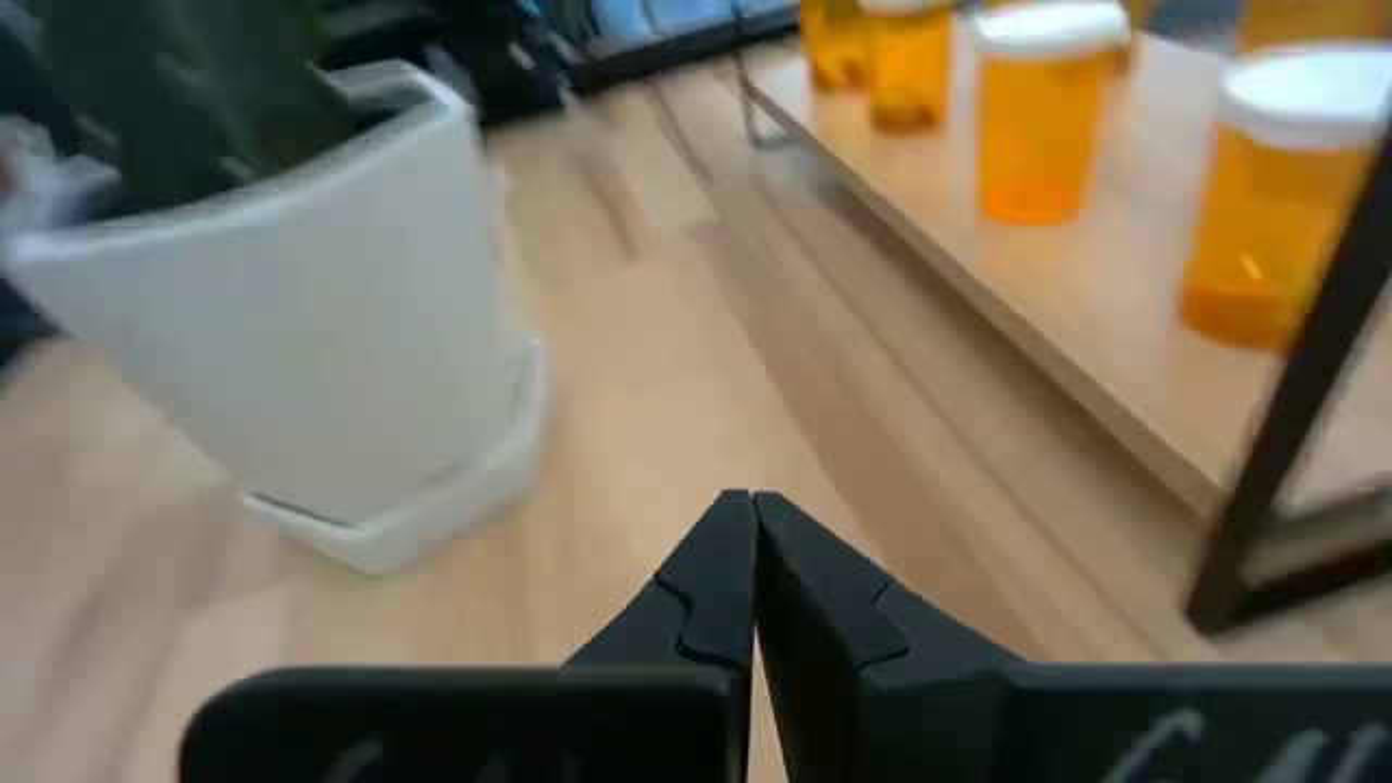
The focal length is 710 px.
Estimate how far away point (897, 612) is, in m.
0.067
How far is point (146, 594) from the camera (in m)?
0.268
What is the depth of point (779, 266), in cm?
35.2
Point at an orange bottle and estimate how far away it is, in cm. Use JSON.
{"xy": [1301, 109], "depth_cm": 15.6}
